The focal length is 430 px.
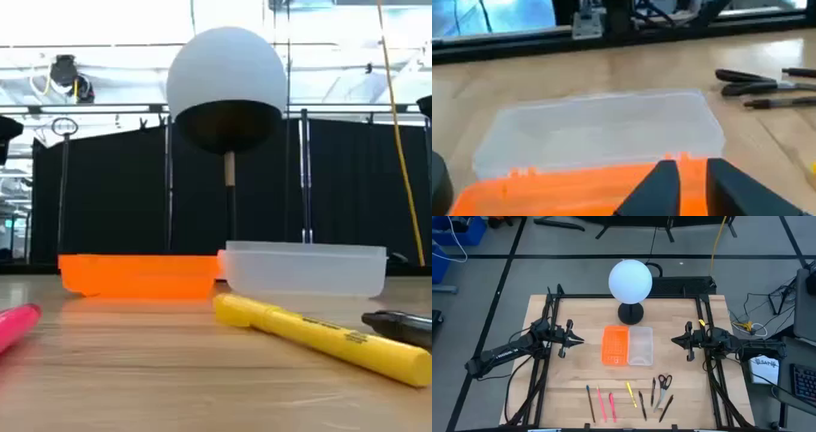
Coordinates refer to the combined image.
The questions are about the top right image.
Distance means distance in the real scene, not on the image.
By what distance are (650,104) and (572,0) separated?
23.50 inches

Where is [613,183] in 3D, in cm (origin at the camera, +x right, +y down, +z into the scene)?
(-0.8, 6.1, 35.0)

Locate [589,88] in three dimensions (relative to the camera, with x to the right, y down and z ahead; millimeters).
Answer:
(-47, -27, 601)

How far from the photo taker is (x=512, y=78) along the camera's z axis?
0.67 m

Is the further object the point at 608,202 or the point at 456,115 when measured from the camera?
the point at 456,115

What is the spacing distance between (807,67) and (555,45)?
16.35 inches

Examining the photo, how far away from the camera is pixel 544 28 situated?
0.84m

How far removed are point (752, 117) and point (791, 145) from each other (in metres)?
0.07

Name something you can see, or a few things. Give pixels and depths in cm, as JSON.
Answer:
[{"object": "orange box", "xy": [694, 202], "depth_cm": 34.8}]

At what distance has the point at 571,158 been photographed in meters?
0.44

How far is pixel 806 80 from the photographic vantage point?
56.0 cm

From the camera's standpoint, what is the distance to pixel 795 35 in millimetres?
737

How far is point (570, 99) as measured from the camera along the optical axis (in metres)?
0.56

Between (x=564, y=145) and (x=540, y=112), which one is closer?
(x=564, y=145)

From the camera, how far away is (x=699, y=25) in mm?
761

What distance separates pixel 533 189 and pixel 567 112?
0.19 metres

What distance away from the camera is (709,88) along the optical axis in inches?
22.23

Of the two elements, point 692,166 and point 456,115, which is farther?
point 456,115
